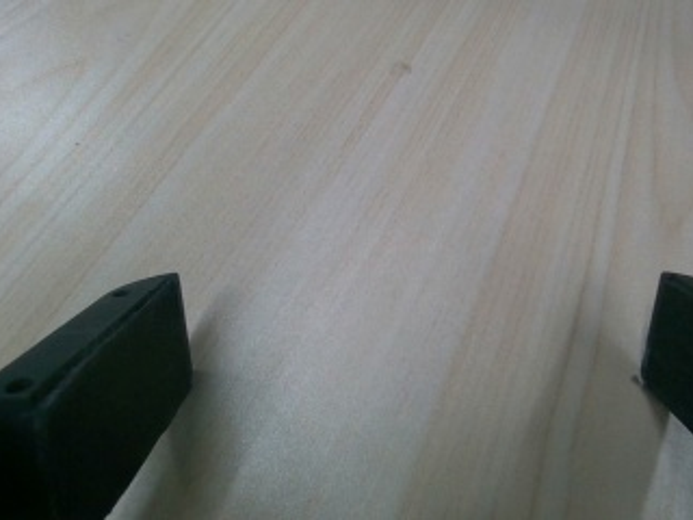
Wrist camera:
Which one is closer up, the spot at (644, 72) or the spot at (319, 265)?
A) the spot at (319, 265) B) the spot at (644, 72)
A) the spot at (319, 265)
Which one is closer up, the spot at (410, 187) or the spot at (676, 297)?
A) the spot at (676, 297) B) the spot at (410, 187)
A) the spot at (676, 297)
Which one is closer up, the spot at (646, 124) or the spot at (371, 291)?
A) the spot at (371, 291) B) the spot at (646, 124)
A) the spot at (371, 291)
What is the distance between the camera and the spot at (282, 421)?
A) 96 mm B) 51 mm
A) 96 mm
